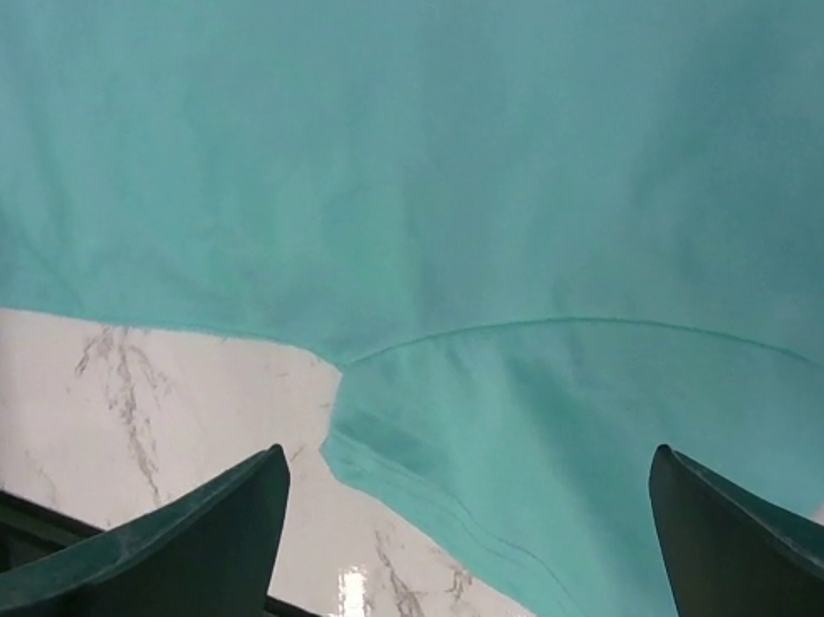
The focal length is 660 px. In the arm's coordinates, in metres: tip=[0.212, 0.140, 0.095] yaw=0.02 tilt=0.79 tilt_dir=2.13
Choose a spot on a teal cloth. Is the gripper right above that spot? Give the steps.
Teal cloth: at (588, 217)
Spot straight below the gripper: (584, 388)
Gap right in the image: about 0.000 m
Gap up in the image: about 0.057 m
Image right, in the arm's axes = (cos(yaw), sin(yaw)) = (cos(0.02), sin(0.02)) = (1.000, 0.020)
Image up, in the arm's axes = (-sin(yaw), cos(yaw)) = (-0.020, 1.000)
Move = gap right * image right + gap up * image up = 0.000 * (1.000, 0.020) + 0.057 * (-0.020, 1.000) = (-0.001, 0.057) m
Goal = tip + move = (0.212, 0.140) + (-0.001, 0.057) = (0.211, 0.197) m
Length of the move = sqrt((-0.001)^2 + 0.057^2) = 0.057 m
Lined up (within 0.02 m)? 0.057 >= 0.02, so no
